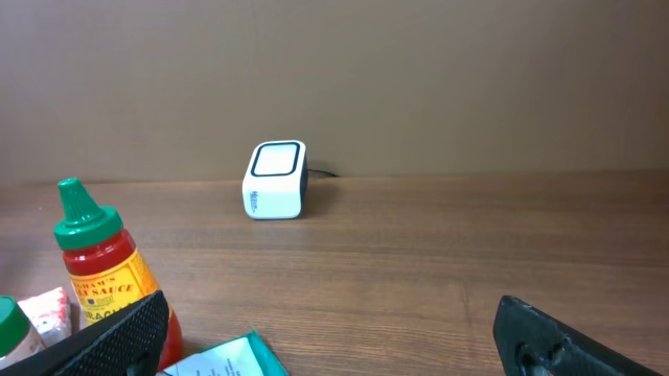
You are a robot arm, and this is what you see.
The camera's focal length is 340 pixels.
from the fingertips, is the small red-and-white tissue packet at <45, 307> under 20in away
Yes.

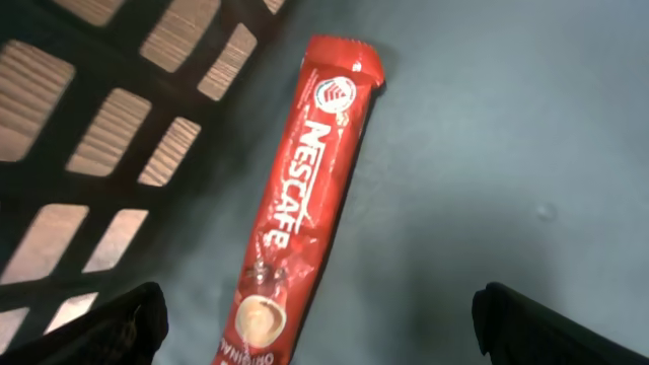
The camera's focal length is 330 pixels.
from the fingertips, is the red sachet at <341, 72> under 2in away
No.

